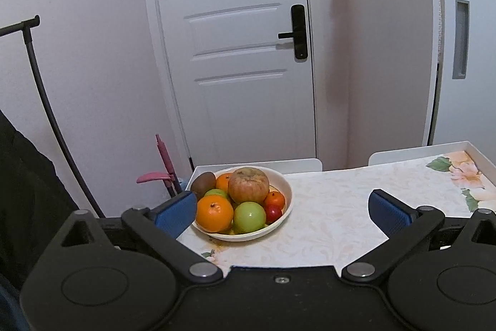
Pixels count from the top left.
Prompt: Is the green apple seen at [249, 215] less than 2 centimetres wide? Answer yes or no.
Response: No

Prompt: What camera-frame translation would place the green apple seen at [249, 215] exactly where the white bowl seen at [277, 180] is (left/right, up/down, forward/back)? Answer in centimetres.
Response: right by 4, up by 4 and forward by 12

